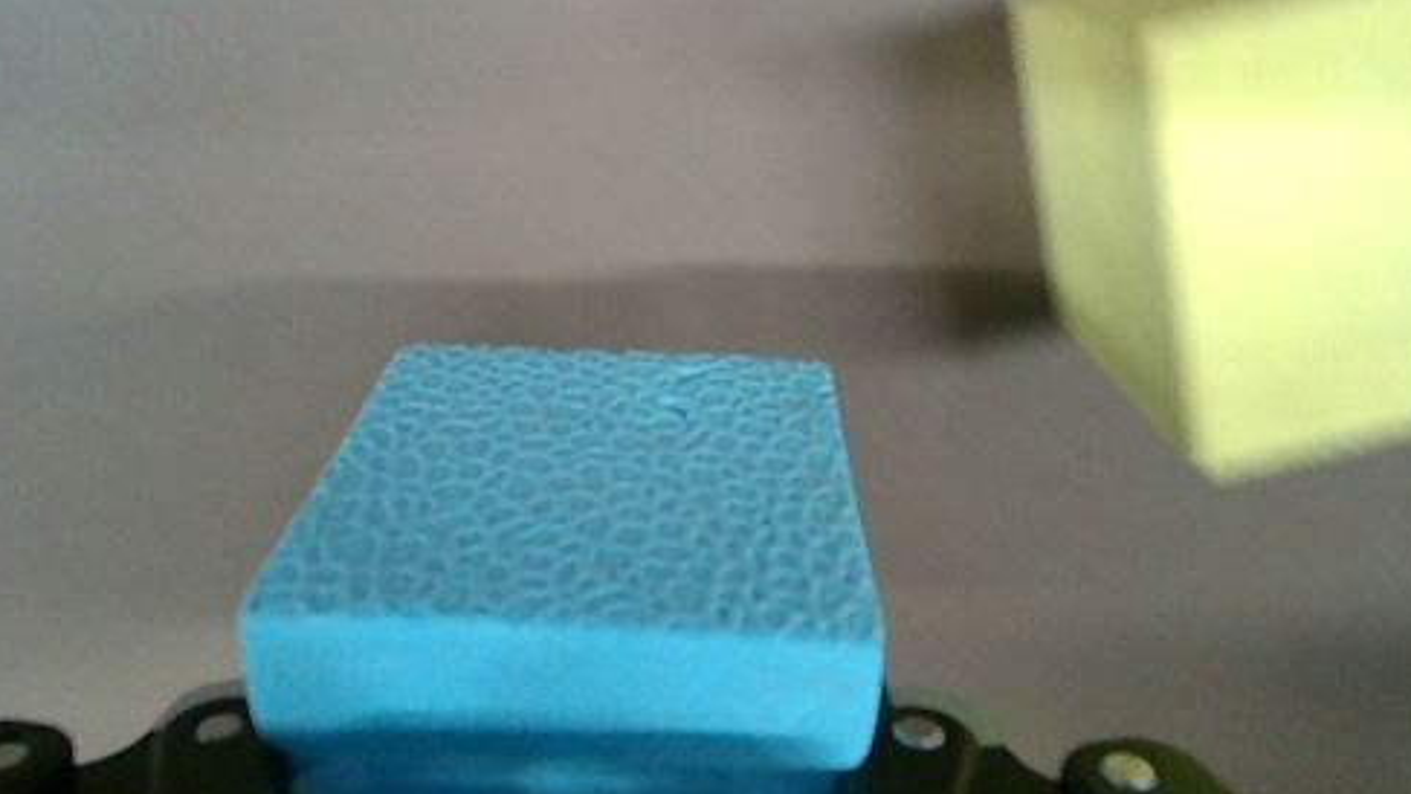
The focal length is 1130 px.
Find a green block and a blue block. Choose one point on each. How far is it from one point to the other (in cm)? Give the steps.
Green block: pixel (1311, 137), depth: about 13.7 cm
Blue block: pixel (557, 557), depth: about 11.2 cm
Difference in the image plane: about 10.0 cm
Depth difference = 13.7 - 11.2 = 2.5 cm
Distance = sqrt(difference in the image plane^2 + depth difference^2) = sqrt(10.0^2 + 2.5^2) = 10.3 cm
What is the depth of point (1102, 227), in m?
0.17
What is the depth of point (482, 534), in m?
0.12
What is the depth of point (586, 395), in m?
0.14
